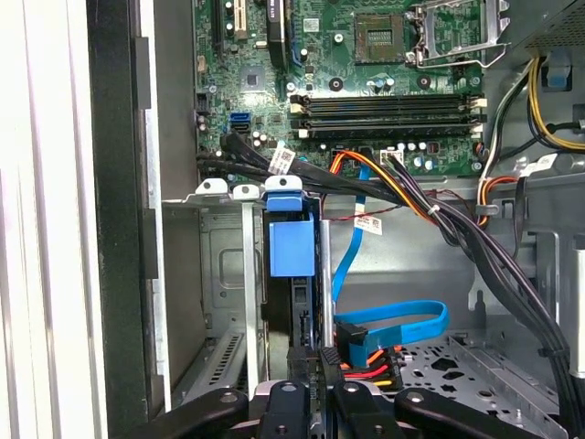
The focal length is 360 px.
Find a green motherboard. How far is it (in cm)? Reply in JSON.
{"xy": [348, 46], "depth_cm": 31.0}
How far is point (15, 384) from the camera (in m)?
0.342
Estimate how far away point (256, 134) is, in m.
0.302
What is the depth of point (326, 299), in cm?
18.5
